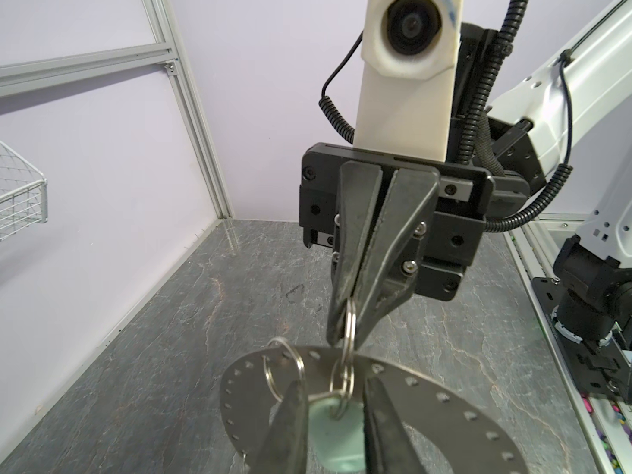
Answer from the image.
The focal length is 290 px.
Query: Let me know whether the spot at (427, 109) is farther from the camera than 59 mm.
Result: yep
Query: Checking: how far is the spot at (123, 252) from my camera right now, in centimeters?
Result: approximately 60 cm
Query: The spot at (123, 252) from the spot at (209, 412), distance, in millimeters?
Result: approximately 360 mm
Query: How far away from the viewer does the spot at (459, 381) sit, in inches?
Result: approximately 16 in
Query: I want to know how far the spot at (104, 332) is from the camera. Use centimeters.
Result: approximately 55 cm
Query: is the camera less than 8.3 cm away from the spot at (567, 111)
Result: nope
